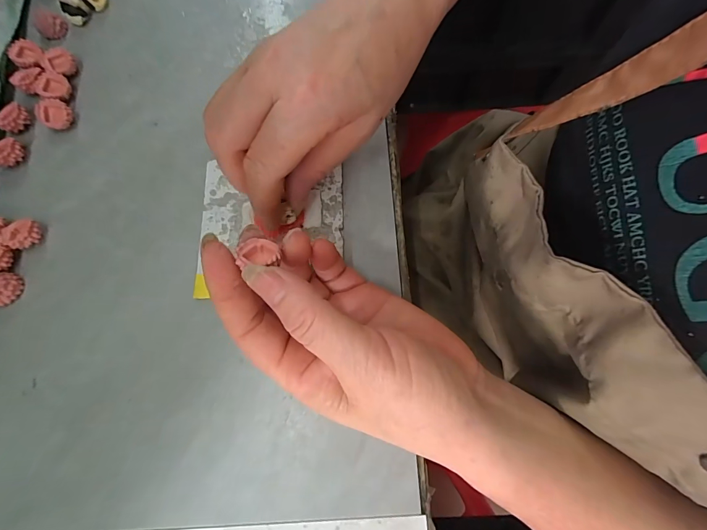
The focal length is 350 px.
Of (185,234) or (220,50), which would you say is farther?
(220,50)

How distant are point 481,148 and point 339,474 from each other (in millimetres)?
314

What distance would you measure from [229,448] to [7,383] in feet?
0.44

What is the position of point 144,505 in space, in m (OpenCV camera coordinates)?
(-0.110, 0.127, 0.183)

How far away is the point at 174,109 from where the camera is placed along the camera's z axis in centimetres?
24.4

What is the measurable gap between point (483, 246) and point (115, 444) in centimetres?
26.4

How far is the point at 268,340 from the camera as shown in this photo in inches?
6.25

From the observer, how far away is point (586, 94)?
0.18 metres

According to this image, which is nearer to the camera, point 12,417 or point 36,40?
point 12,417

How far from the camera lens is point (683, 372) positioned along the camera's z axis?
0.14m

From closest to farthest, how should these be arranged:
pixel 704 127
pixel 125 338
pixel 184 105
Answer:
1. pixel 704 127
2. pixel 125 338
3. pixel 184 105

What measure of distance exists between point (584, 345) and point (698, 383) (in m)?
0.05

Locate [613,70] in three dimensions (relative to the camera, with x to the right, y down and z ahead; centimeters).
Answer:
(13.0, -9.7, 17.2)

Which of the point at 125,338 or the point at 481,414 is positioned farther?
the point at 125,338

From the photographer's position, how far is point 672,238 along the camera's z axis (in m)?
0.16

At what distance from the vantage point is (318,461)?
0.617ft

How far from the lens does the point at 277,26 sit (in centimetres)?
26.1

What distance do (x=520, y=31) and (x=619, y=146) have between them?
38.0cm

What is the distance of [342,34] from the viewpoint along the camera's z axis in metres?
0.15

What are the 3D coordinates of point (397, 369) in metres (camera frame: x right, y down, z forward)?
(0.017, 0.041, 0.137)

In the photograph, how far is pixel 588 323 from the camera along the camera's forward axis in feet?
0.60

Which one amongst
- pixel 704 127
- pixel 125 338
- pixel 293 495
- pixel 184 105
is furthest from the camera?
pixel 184 105

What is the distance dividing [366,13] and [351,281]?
0.13m
